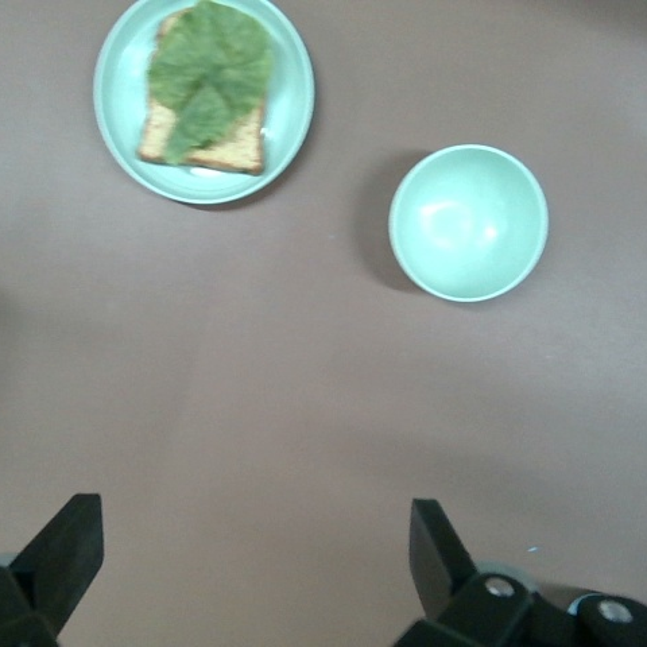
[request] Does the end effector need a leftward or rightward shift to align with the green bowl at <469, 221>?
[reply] right
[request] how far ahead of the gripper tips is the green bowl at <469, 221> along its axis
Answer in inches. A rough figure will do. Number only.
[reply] 14
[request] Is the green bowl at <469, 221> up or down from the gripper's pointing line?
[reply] up
